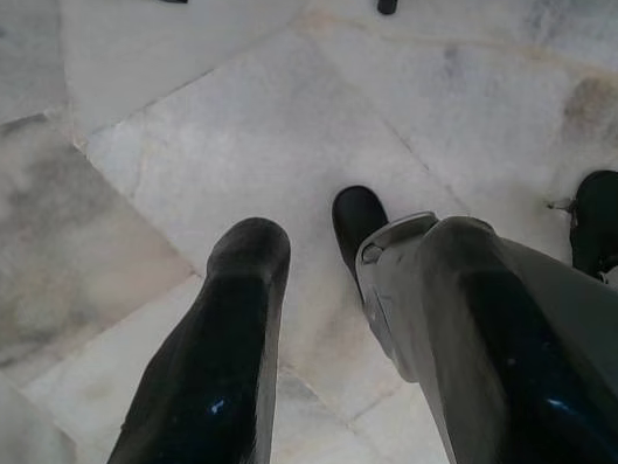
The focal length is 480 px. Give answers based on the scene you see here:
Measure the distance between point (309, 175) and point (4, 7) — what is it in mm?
425

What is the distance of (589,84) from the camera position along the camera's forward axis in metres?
0.582

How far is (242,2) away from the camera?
22.76 inches

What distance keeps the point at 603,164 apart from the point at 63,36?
0.697 meters

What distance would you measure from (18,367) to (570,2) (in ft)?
2.796

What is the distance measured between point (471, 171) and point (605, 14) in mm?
251

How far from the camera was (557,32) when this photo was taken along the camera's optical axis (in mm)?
575

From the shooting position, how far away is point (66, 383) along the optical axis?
25.33 inches

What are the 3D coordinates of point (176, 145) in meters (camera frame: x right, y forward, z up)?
(-0.166, 0.604, 0.109)

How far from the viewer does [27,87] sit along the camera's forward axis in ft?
1.957

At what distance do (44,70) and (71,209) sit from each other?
0.573 ft

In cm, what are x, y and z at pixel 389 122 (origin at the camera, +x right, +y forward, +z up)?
(10.3, 59.5, 13.8)

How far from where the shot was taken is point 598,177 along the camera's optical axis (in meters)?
0.585

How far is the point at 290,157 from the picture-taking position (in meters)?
0.603

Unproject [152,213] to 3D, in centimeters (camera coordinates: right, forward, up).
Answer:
(-20.0, 61.6, 2.4)

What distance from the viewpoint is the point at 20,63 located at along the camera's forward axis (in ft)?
1.945

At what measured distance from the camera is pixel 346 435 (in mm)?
646

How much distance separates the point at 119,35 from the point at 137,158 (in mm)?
150
